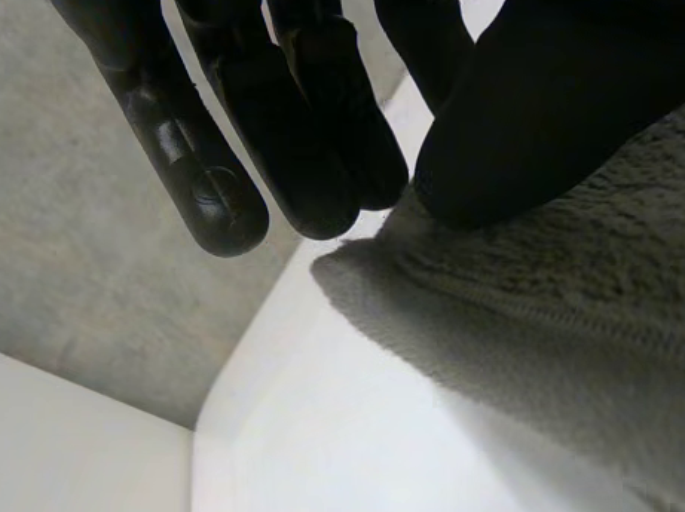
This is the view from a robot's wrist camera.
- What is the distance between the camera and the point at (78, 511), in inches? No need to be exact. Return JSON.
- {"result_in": 17}
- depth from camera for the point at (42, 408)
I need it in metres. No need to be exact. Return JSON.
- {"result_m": 0.51}
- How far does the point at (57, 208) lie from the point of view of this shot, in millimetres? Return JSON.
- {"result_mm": 538}
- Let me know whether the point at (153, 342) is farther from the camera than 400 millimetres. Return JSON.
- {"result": true}
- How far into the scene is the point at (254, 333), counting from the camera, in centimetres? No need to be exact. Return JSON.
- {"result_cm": 57}
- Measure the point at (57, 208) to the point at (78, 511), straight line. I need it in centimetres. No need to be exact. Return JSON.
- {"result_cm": 26}
